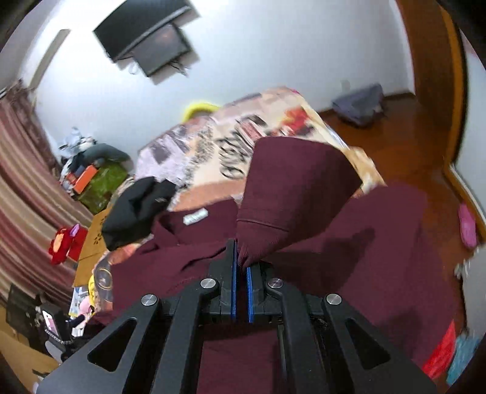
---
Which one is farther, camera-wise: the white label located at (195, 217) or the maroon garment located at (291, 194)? white label
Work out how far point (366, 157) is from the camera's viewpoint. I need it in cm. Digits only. 32.6
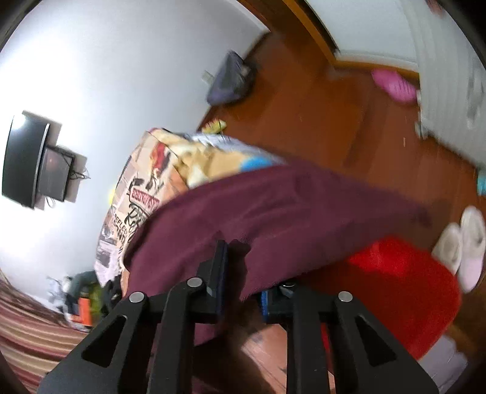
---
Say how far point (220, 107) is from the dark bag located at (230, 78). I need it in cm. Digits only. 33.5
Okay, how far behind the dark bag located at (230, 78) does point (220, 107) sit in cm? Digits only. 31.2
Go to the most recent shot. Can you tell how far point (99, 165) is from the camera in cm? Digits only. 119.0
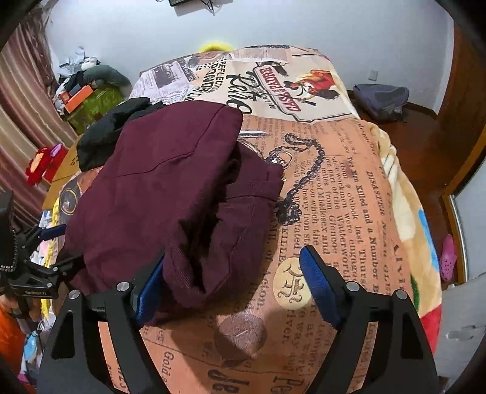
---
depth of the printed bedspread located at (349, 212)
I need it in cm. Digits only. 15.9
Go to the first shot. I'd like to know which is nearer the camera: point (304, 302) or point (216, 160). point (304, 302)
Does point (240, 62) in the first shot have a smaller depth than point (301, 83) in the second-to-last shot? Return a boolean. false
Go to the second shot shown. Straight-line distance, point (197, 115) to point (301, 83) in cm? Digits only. 92.9
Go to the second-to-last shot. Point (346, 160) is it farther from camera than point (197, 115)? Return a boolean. false
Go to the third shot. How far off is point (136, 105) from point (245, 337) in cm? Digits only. 57.7
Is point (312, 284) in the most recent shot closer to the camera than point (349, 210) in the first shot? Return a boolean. true
